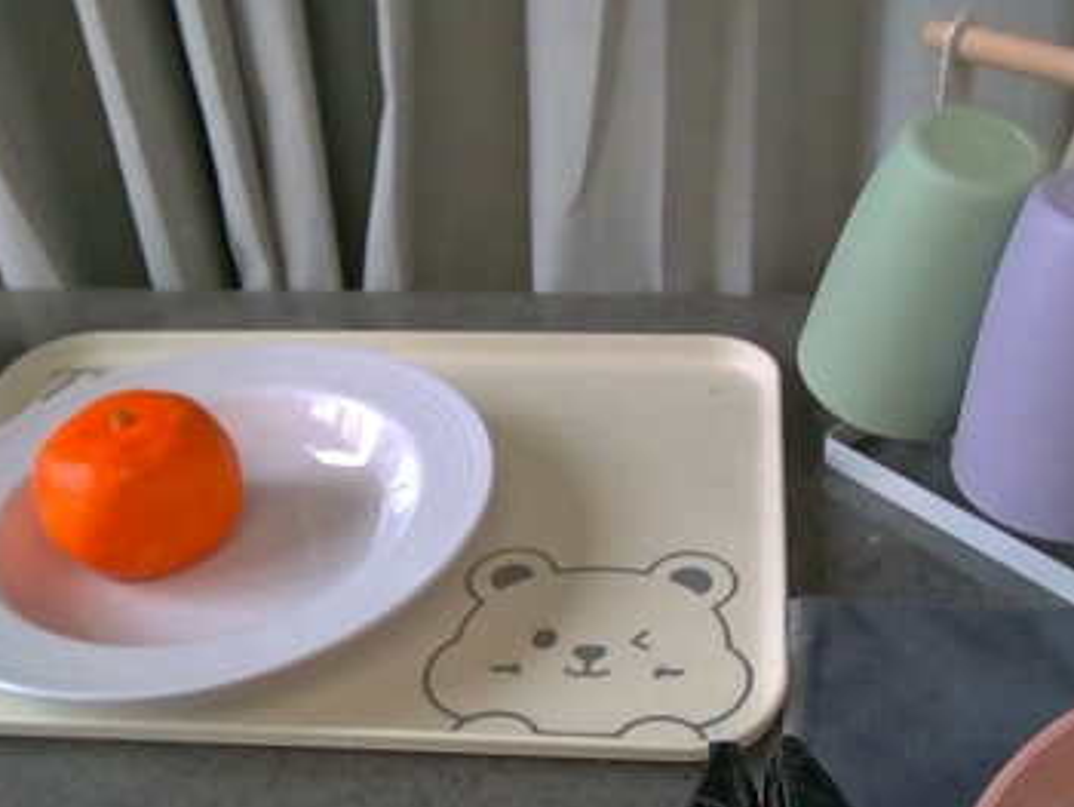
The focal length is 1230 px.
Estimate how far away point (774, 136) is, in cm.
62.8
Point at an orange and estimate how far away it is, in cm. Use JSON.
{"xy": [139, 480], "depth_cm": 44.5}
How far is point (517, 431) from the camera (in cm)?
56.5
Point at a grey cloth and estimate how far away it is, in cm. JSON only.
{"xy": [915, 695], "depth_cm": 39.8}
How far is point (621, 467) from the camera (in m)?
0.536
